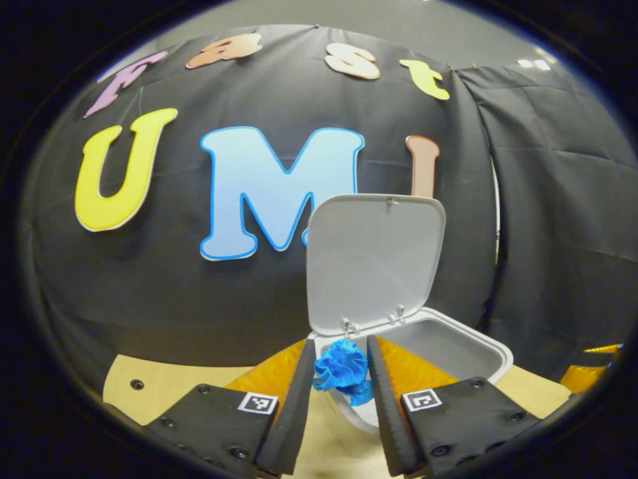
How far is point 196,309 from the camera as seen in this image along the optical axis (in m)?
0.412

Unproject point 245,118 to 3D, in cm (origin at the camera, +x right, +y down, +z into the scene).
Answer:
(-17.3, -30.9, 39.0)

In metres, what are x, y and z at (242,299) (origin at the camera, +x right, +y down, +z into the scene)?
(-0.168, 0.146, 0.425)

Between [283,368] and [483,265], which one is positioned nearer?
[283,368]

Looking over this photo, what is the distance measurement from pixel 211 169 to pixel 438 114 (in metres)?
0.687

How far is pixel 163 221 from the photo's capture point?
1.226 feet

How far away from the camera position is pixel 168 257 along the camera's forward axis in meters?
0.384

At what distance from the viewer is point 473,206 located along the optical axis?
488mm

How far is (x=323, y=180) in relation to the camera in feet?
1.498

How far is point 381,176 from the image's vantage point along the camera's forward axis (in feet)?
1.600

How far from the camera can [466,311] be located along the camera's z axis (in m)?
0.519

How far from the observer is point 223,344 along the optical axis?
0.432 metres

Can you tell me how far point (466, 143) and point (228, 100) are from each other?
68.4 cm

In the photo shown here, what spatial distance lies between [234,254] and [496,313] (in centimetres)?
76.7

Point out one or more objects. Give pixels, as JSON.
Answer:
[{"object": "crumpled blue paper", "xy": [342, 371]}]

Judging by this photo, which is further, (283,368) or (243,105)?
(243,105)

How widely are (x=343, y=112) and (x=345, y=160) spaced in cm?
15.9
